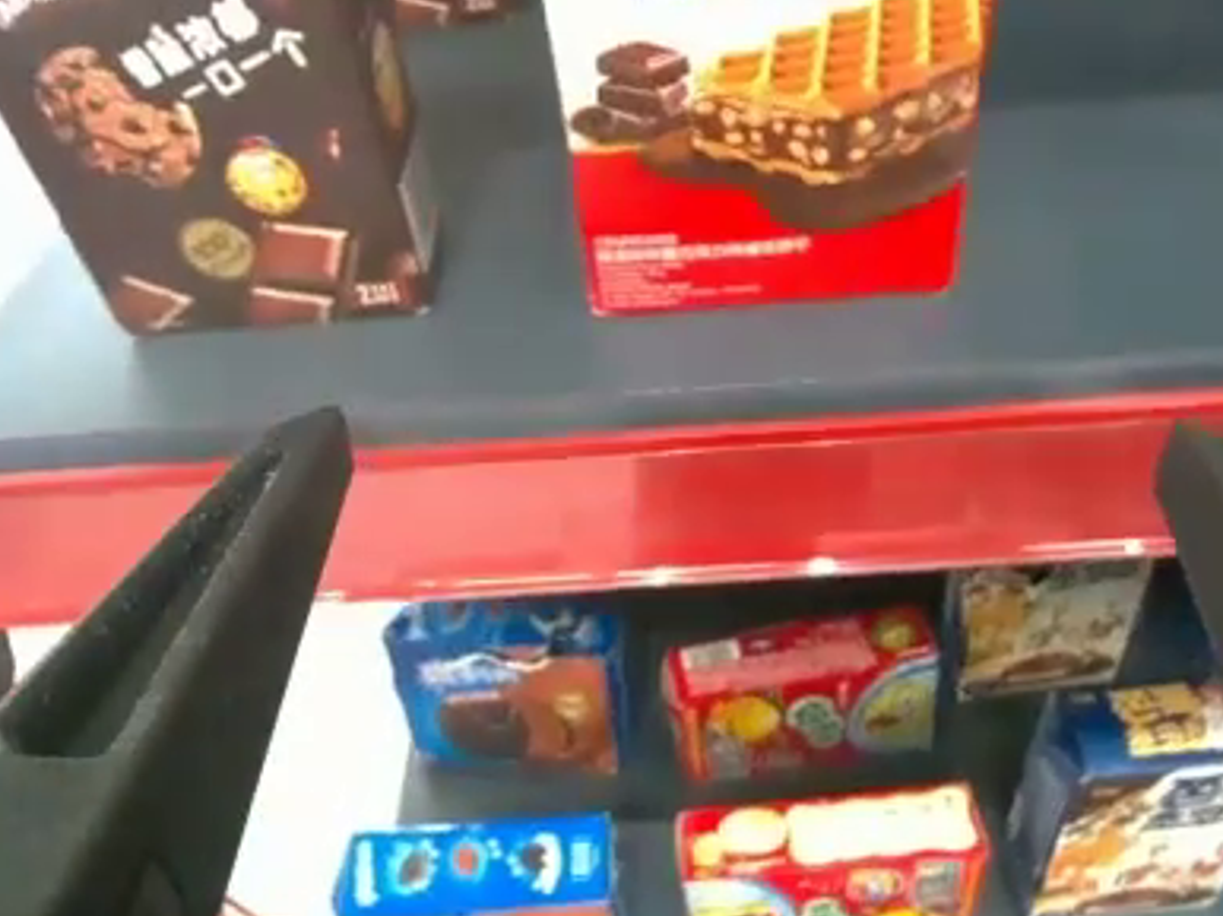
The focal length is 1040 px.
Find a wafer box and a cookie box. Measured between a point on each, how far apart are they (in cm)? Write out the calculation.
Wafer box: at (771, 106), depth ~ 22.8 cm
Cookie box: at (198, 122), depth ~ 24.0 cm
Offset across the image ~ 13.3 cm
Depth offset = 24.0 - 22.8 = 1.2 cm
Total distance = sqrt(offset across the image**2 + depth offset**2) = sqrt(13.3**2 + 1.2**2) = 13.4 cm
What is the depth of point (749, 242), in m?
0.255
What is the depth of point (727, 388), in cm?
24.9
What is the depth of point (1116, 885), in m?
0.514
